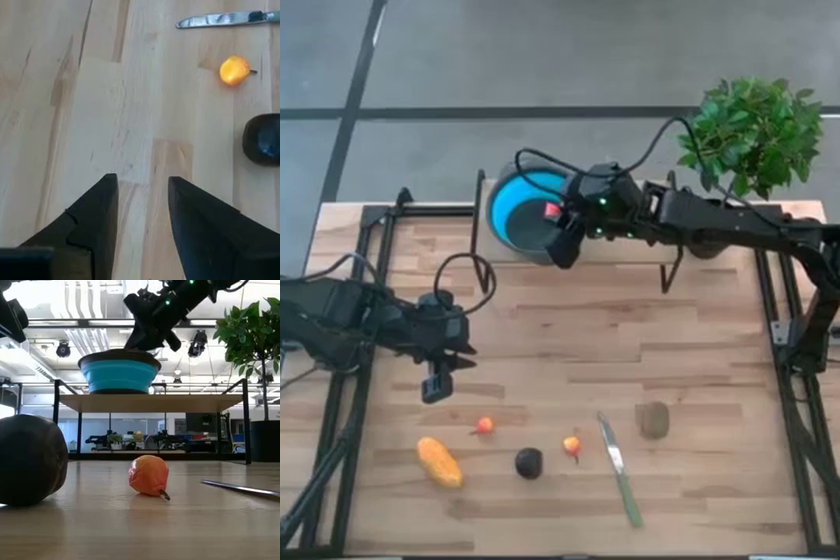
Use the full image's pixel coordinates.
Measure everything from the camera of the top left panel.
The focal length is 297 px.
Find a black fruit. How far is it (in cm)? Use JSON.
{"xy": [274, 140], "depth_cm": 27.2}
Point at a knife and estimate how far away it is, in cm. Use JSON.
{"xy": [255, 16], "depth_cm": 36.3}
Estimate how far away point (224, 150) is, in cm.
31.1
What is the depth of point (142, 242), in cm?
27.4
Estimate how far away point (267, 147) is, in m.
0.273
